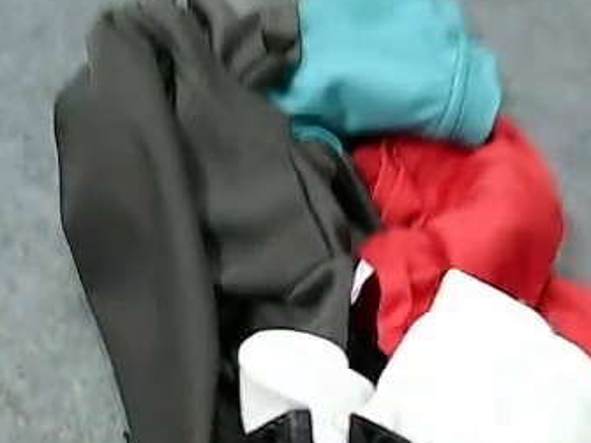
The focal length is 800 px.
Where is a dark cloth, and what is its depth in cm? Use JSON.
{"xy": [216, 228], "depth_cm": 36.8}
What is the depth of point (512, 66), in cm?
46.5
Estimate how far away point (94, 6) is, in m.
0.472
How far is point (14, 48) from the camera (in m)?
0.455
